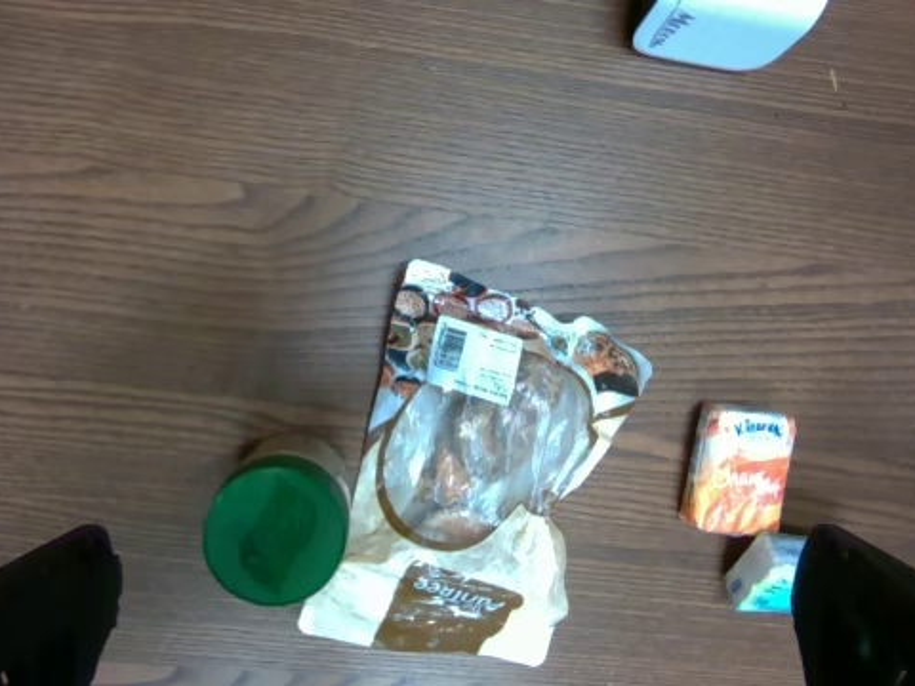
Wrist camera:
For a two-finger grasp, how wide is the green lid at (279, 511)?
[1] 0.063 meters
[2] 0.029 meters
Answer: [1]
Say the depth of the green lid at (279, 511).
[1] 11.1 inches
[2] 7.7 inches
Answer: [1]
